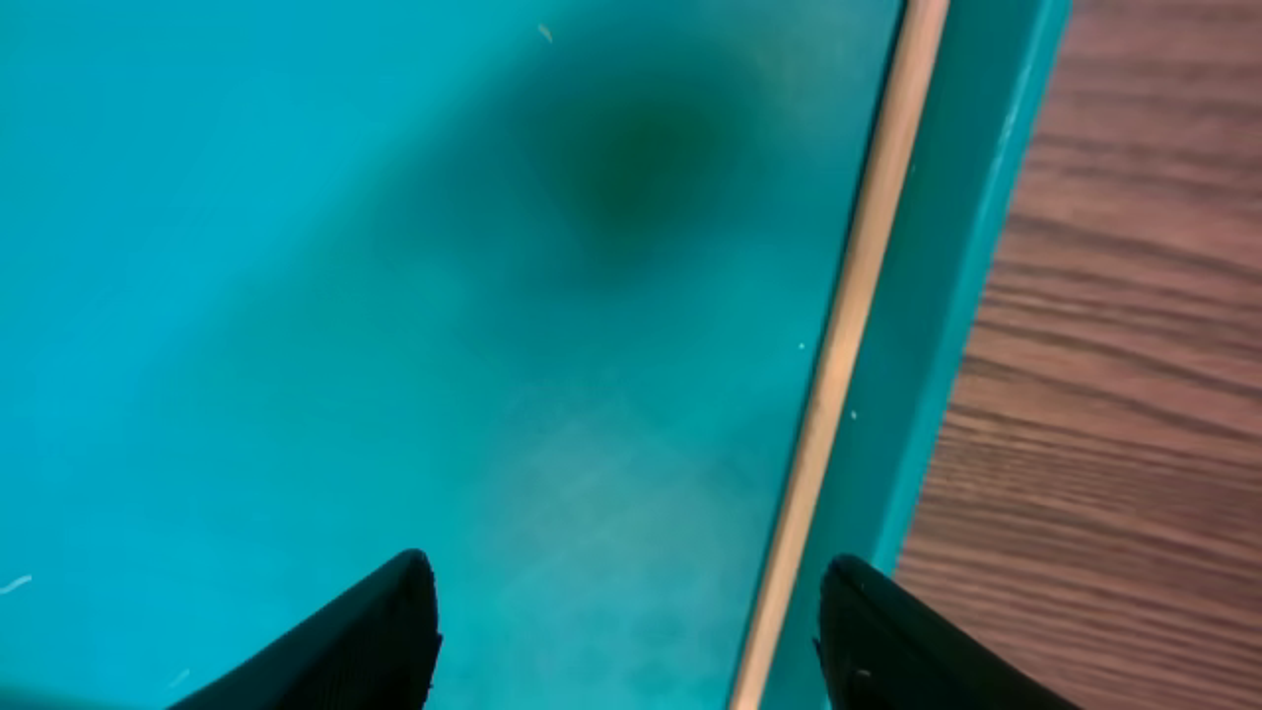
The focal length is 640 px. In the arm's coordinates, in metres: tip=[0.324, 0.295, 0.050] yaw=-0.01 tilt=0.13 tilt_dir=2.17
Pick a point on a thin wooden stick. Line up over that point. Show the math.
Thin wooden stick: at (913, 36)
Where the gripper would land: (644, 426)
Offset right in the image ≈ 0.049 m
Offset up in the image ≈ 0.081 m
Image right, in the arm's axes = (cos(yaw), sin(yaw)) = (cos(-0.01), sin(-0.01)) = (1.000, -0.010)
Image up, in the arm's axes = (-sin(yaw), cos(yaw)) = (0.010, 1.000)
Move = offset right · image right + offset up · image up = 0.049 · (1.000, -0.010) + 0.081 · (0.010, 1.000) = (0.050, 0.081) m
Goal = tip + move = (0.324, 0.295) + (0.050, 0.081) = (0.374, 0.376) m
Length of the move = √(0.050² + 0.081²) = 0.095 m
Lined up before the move (within 0.02 m)? 0.095 ≥ 0.02, so no
